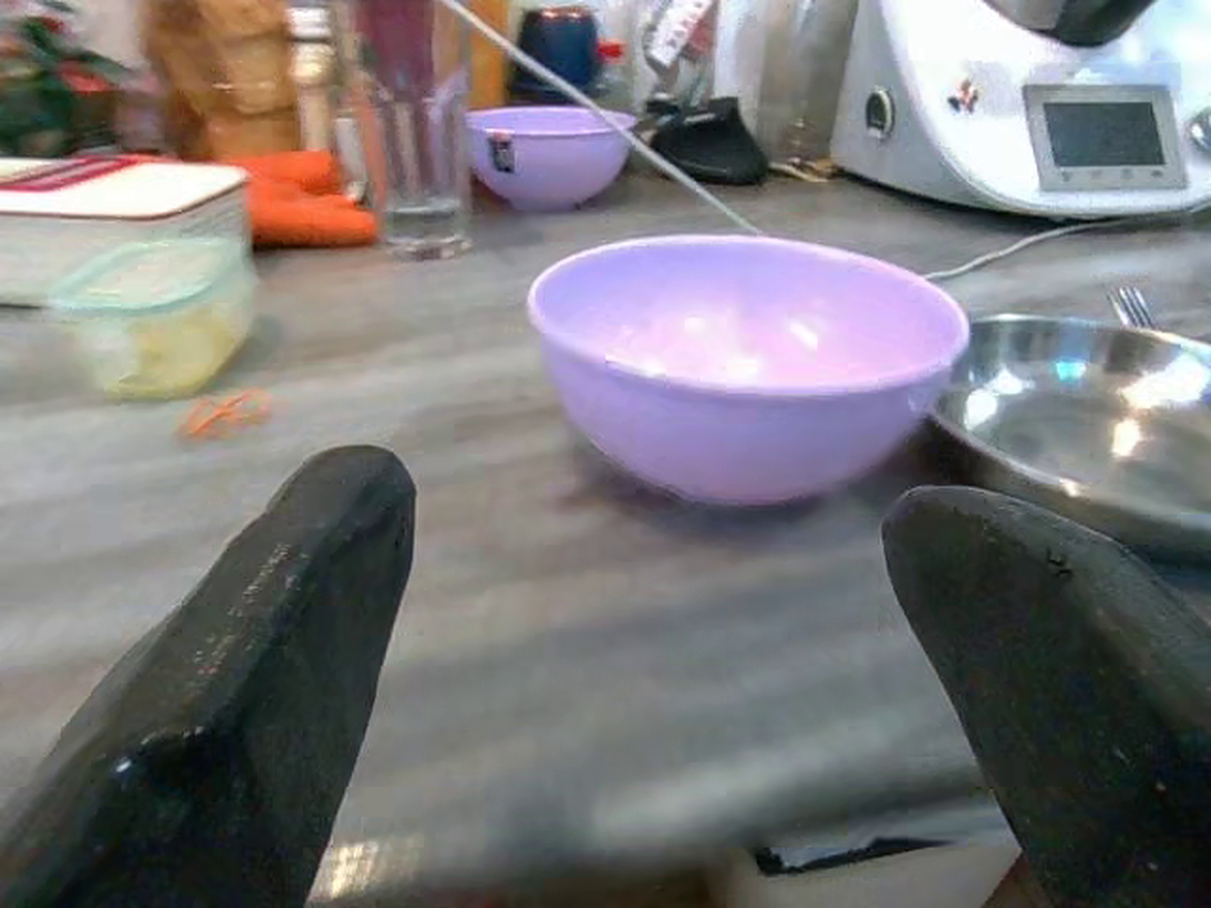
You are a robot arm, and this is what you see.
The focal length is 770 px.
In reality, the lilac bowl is 12 cm wide.
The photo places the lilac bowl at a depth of 31 cm.
